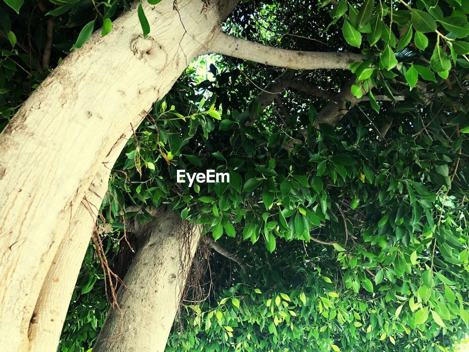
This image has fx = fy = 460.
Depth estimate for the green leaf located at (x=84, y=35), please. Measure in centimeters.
104.3 centimetres
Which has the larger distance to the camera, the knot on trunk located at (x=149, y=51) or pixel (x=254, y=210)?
pixel (x=254, y=210)
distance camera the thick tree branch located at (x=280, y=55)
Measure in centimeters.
146.0 centimetres
